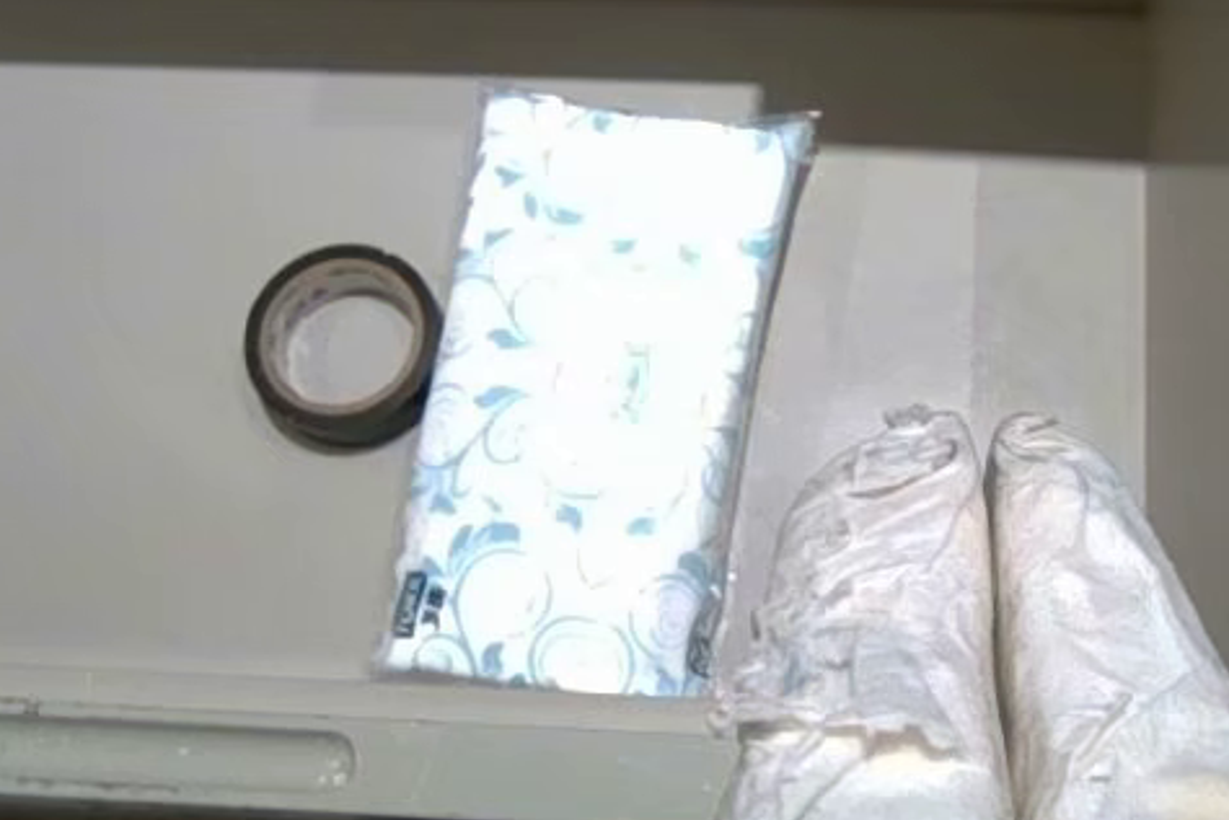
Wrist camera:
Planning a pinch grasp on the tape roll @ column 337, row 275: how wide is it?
Close to 6.3 cm.
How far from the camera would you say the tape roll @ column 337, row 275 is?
About 55.2 cm from the camera.
